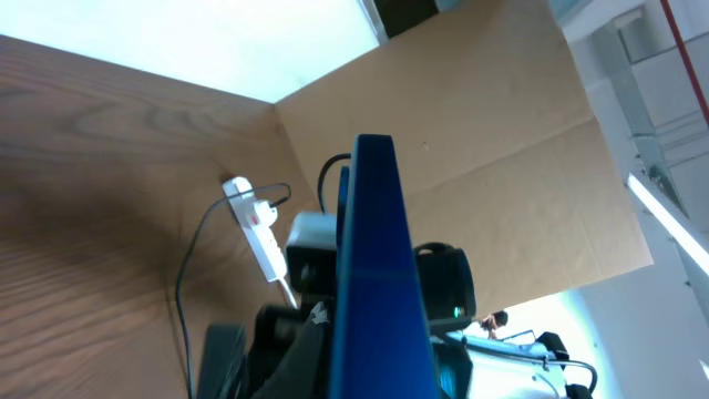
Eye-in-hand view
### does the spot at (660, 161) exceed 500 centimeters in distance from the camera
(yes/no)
No.

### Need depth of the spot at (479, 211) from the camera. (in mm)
984

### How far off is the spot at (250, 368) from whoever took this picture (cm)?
20.7

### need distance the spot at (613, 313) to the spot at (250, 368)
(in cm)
390.7

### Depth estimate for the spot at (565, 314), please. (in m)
3.269

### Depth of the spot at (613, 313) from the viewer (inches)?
125.6

